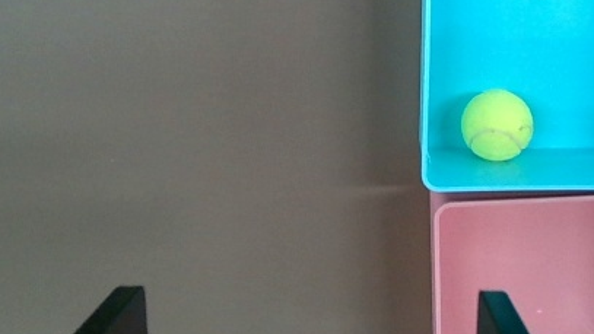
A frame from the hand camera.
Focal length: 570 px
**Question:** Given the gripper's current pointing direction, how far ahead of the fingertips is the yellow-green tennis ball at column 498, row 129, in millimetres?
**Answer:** 337 mm

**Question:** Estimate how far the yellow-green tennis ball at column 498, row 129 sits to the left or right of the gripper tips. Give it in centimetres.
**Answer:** 14.2 cm to the right

